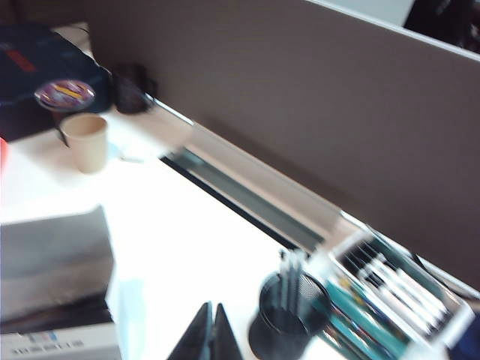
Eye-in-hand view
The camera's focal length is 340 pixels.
<question>Would it be wrong to deny that the dark cup seen at (280,334) is to the left of the paper cup seen at (84,130), from the camera's perspective?</question>
<answer>no</answer>
<question>Which way, right or left in the camera's view, would the dark cup seen at (280,334) move if kicked on the side turned away from the paper cup seen at (84,130)?</question>
<answer>left</answer>
